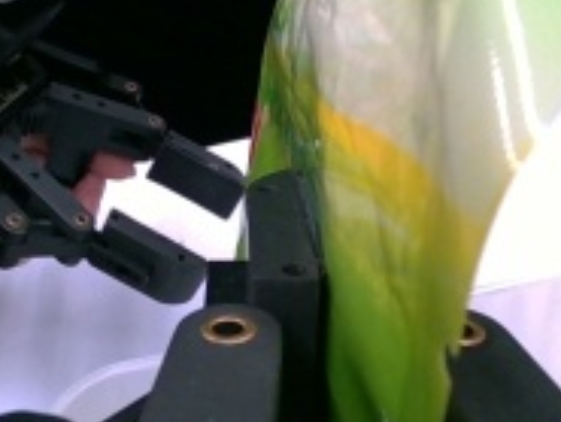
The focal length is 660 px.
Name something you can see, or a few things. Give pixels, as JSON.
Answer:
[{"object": "pouch film", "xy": [395, 217]}]

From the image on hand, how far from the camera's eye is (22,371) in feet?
1.049

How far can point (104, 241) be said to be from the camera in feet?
0.724

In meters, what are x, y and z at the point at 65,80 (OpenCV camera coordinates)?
(-0.087, -0.053, 0.263)

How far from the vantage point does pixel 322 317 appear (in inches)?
3.35

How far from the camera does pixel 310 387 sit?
0.280 ft

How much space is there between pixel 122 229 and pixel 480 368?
0.555 ft

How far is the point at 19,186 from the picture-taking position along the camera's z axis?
0.217 metres

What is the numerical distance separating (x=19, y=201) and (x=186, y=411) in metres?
0.177

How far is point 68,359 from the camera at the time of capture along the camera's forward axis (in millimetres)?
323

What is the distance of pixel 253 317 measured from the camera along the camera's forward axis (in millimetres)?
76

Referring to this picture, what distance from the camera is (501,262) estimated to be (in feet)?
1.141

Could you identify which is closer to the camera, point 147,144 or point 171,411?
point 171,411

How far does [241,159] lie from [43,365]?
0.182 metres

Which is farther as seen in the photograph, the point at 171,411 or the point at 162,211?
the point at 162,211

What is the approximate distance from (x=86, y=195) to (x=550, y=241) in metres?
0.241

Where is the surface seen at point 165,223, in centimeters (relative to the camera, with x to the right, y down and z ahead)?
(-7.1, 0.7, 40.1)

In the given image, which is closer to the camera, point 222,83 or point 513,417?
point 513,417
